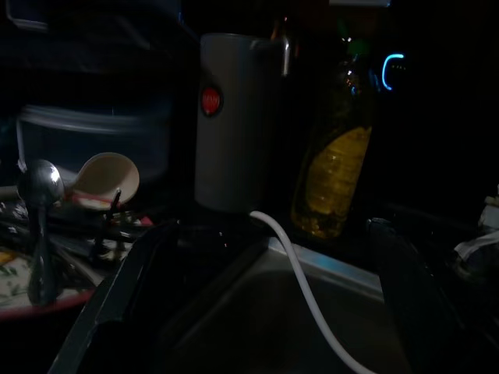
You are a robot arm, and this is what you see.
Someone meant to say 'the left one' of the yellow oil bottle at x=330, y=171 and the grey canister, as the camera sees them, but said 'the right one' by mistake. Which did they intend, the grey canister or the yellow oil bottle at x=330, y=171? The grey canister.
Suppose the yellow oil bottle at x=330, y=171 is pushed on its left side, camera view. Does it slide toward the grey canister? No.
